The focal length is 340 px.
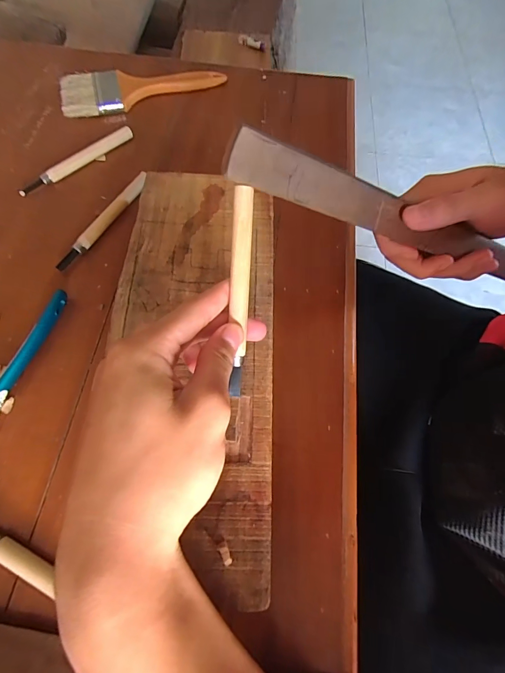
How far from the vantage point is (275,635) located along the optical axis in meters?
0.196

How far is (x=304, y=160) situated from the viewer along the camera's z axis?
19.1 cm

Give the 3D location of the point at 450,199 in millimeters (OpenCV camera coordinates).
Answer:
(133, -92, 228)

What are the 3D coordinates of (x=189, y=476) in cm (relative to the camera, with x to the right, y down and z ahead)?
(-2.5, 5.6, 13.5)

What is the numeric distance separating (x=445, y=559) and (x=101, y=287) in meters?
0.392

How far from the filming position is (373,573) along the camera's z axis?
30.3cm

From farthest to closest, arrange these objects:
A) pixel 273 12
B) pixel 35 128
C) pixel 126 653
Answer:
pixel 273 12
pixel 35 128
pixel 126 653

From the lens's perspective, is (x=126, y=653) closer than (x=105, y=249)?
Yes

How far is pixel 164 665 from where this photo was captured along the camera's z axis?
0.111 m

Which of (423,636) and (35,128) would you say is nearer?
(423,636)

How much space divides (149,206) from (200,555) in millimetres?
254

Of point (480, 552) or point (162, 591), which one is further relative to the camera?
point (480, 552)

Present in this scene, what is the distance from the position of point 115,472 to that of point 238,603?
0.352 ft

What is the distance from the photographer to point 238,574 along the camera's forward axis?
7.04 inches

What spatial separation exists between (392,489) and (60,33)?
103.7cm

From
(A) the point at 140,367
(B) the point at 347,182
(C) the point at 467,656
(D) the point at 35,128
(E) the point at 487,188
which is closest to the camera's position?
(A) the point at 140,367

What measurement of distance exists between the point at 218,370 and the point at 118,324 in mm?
103

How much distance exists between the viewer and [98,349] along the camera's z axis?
0.269 meters

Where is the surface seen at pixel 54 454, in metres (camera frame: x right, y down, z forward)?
(-0.139, 0.083, 0.237)

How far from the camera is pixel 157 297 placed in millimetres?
246

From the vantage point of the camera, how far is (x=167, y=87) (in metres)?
0.402

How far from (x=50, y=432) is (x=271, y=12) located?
140.3 centimetres

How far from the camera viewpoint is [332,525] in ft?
0.737
